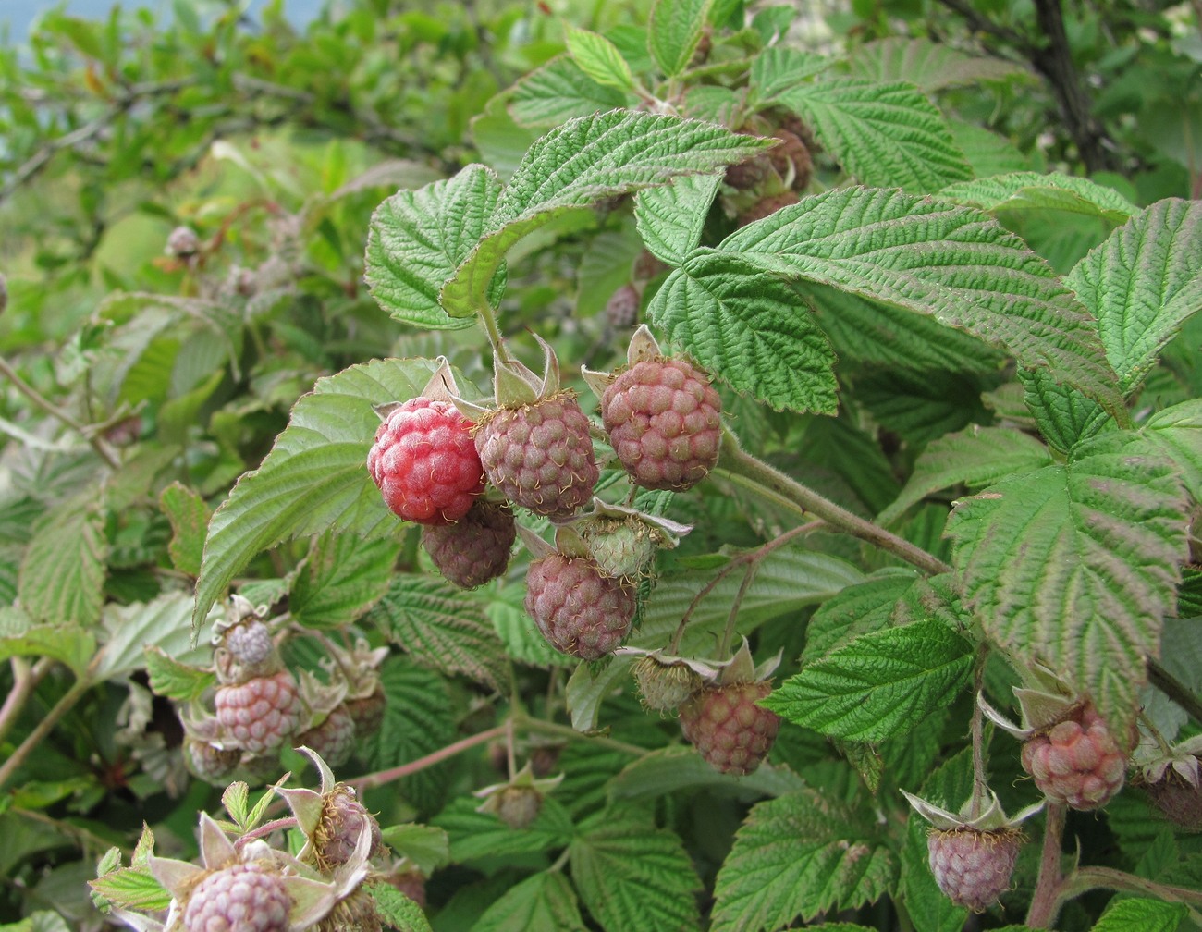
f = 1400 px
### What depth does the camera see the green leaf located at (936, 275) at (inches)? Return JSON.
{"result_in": 6.5}

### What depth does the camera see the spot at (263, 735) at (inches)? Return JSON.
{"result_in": 8.2}

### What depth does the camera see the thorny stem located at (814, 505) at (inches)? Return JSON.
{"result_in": 7.1}

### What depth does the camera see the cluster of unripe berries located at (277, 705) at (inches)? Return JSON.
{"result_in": 8.3}

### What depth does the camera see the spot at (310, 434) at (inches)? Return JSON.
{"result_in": 7.1}

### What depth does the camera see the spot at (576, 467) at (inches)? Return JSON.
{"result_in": 6.3}

